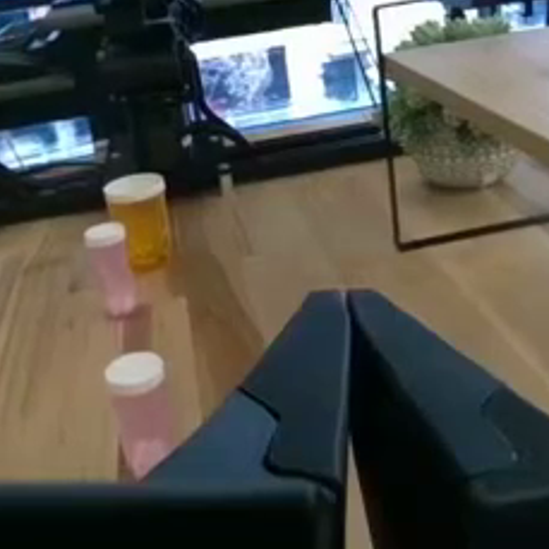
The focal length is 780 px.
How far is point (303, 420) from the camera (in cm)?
6.7
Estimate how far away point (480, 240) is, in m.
0.58
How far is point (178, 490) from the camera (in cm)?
3.5
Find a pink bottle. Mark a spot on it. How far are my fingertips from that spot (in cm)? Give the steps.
Where the fingertips would meet: at (354, 321), depth ~ 10.9 cm
Pink bottle: at (106, 236), depth ~ 52.0 cm
Forward = object depth - fingertip depth = 52.0 - 10.9 = 41.1 cm
Right of the fingertips ~ -12.6 cm
Down from the fingertips ~ 1.3 cm
Distance = sqrt(forward**2 + right**2 + down**2) = sqrt(41.1**2 + (-12.6)**2 + 1.3**2) = 43.0 cm
